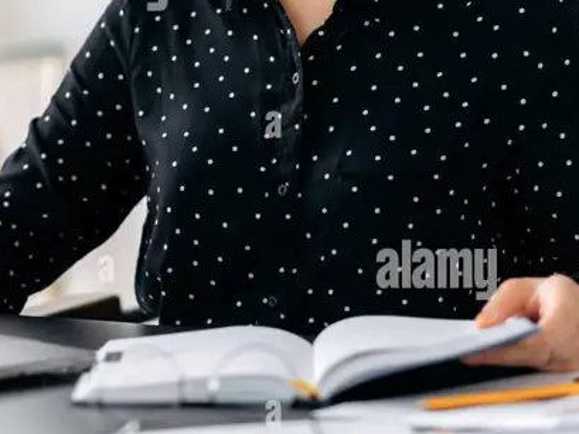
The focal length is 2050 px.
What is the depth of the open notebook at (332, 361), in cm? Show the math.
Opposite edges: (80, 375), (515, 343)
Actual span ≈ 27.9 cm
Span in pixels = √((515 - 80)² + (375 - 343)²) = 436 px
Distance from the camera = focal length · actual span / span in pixels = 2050 · 27.9 / 436 = 131.2 cm
